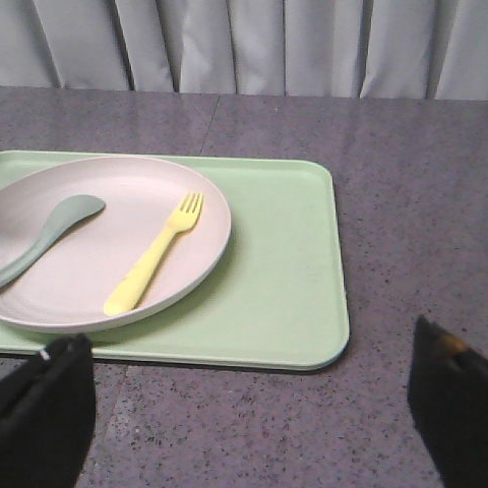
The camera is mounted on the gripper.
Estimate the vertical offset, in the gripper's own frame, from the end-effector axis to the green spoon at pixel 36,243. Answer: 92 millimetres down
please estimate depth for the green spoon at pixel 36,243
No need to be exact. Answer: 437 millimetres
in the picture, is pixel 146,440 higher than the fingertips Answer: no
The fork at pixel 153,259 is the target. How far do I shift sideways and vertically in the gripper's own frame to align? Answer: 76 millimetres left and 96 millimetres down
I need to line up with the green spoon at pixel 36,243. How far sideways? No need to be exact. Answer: 181 millimetres left
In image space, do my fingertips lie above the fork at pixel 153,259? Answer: no
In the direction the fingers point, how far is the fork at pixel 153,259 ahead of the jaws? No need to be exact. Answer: 283 millimetres
